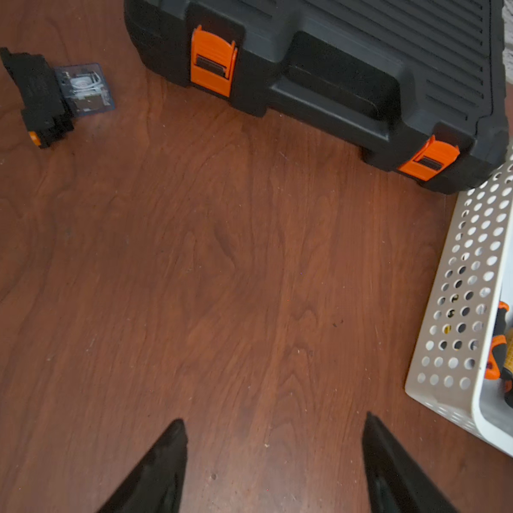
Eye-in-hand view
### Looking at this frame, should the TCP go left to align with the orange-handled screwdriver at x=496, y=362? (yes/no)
No.

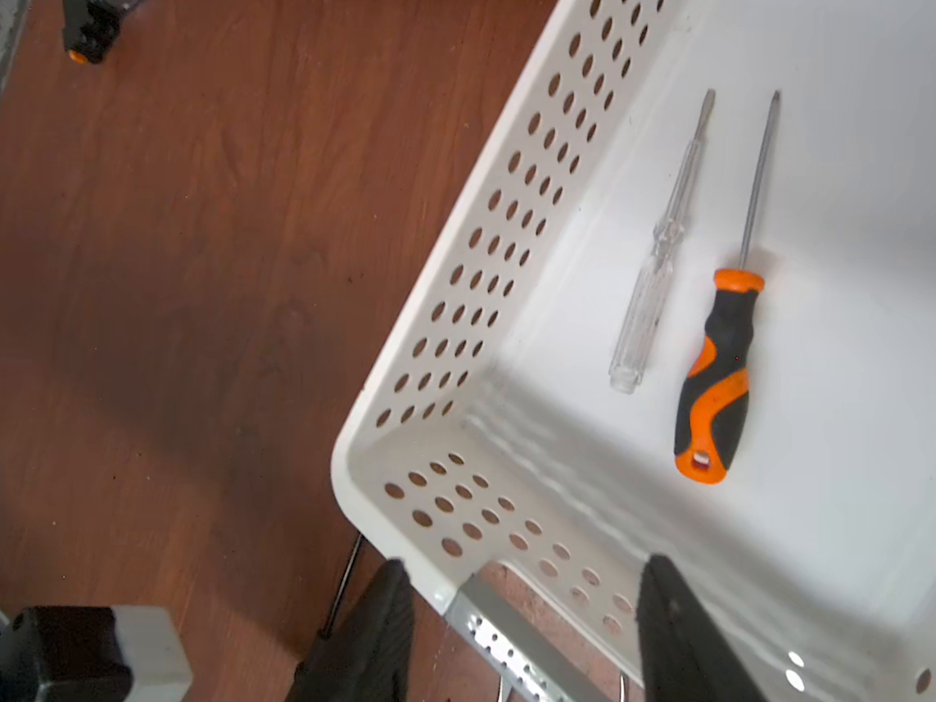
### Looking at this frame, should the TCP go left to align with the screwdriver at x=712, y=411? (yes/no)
No.

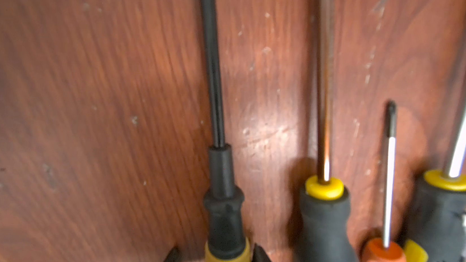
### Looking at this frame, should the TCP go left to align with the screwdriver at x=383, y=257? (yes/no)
No.

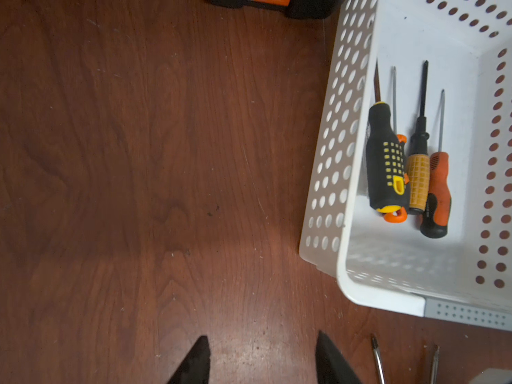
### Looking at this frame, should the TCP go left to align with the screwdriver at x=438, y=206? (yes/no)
No.

